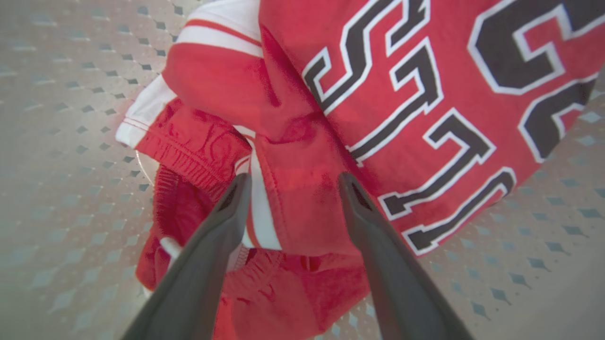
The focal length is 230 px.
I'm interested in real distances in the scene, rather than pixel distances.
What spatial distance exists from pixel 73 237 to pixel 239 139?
0.327ft

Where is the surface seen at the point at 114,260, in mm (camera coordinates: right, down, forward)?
(-106, 55, 125)

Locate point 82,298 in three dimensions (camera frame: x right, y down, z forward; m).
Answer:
(-0.104, 0.064, 0.102)

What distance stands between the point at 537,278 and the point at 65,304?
0.213m

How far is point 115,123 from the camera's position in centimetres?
15.5

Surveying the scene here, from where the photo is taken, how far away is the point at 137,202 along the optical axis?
15.8 centimetres

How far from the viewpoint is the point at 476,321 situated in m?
0.103

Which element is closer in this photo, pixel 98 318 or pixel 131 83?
pixel 98 318

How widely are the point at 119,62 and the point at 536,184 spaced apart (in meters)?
0.252

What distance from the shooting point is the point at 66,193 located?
0.391 ft

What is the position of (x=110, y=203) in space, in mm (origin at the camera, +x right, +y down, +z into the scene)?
(-120, 26, 140)

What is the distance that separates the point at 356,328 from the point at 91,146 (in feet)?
0.643

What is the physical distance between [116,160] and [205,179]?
0.069 metres

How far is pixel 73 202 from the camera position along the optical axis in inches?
4.74

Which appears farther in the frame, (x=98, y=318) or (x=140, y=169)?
(x=140, y=169)

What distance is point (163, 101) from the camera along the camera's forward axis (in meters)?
0.144

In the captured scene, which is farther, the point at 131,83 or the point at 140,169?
the point at 140,169

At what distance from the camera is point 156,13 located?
125mm

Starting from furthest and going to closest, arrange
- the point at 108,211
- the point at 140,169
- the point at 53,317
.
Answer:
the point at 140,169 → the point at 108,211 → the point at 53,317

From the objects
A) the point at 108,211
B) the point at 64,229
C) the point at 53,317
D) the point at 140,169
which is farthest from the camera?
the point at 140,169

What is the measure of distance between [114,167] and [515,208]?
0.250 meters

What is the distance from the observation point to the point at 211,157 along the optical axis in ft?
0.479

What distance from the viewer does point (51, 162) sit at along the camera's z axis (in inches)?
4.54
